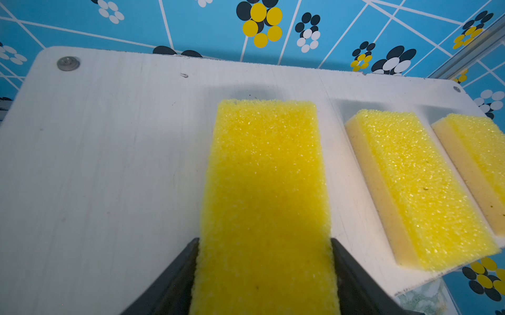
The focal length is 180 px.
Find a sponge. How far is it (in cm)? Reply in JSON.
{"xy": [439, 235], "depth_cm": 11.8}
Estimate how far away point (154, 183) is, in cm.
10.9
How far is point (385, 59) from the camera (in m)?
0.490
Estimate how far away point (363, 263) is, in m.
0.118
